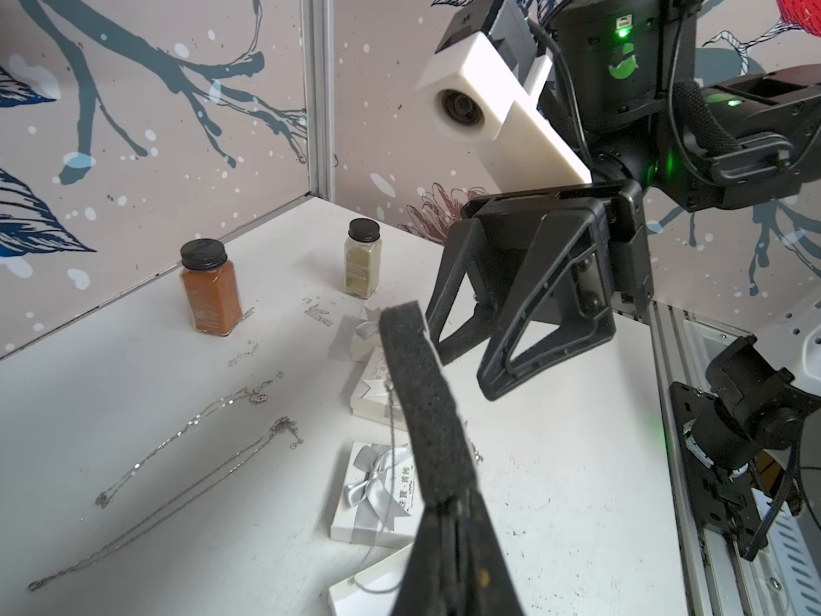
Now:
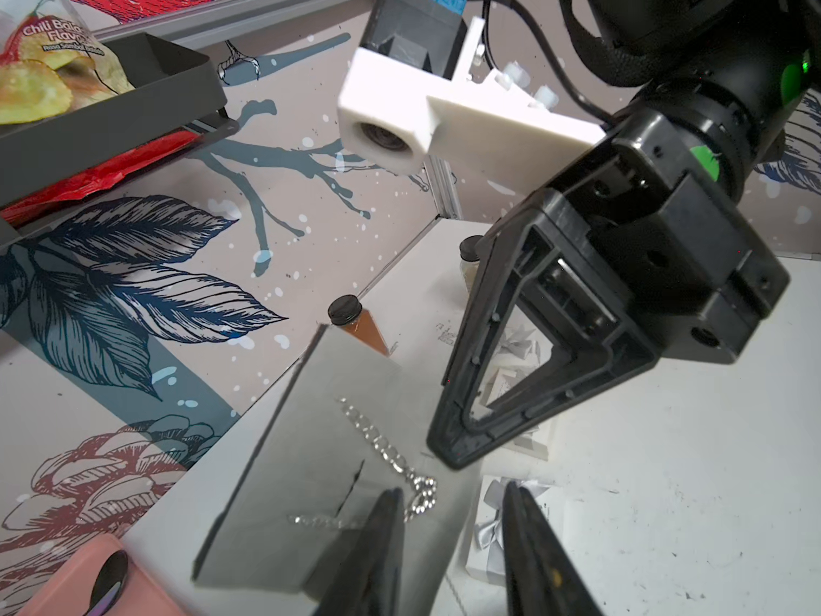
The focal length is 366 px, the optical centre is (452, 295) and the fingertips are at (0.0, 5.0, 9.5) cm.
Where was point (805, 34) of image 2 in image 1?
[657, 149]
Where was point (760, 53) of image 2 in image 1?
[640, 153]
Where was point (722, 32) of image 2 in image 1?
[623, 132]
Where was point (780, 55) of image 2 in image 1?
[648, 157]
